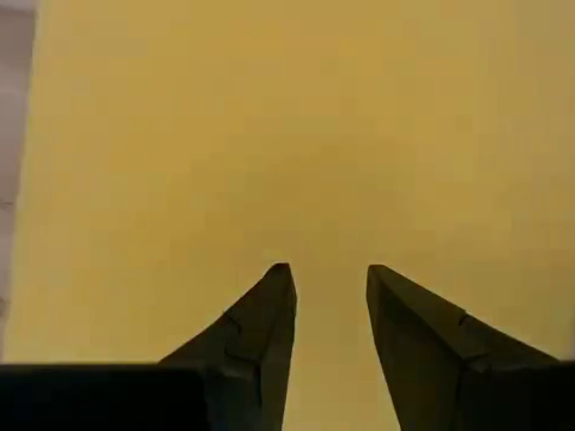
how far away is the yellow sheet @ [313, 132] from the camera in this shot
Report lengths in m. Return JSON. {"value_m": 0.155}
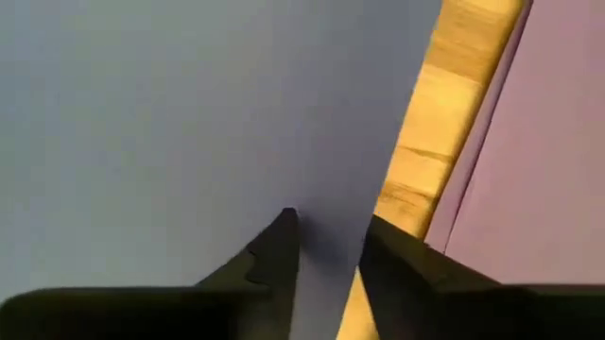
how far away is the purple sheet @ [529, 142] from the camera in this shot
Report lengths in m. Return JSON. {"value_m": 0.147}
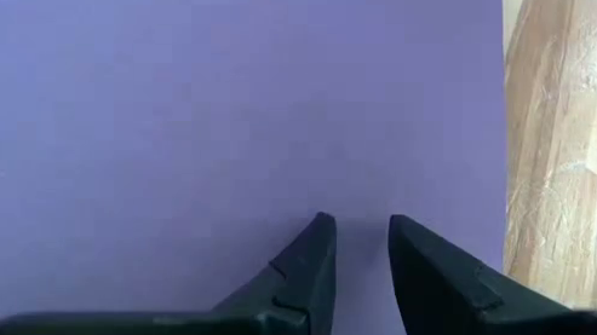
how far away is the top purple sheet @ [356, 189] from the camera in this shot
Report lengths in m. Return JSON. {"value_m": 0.112}
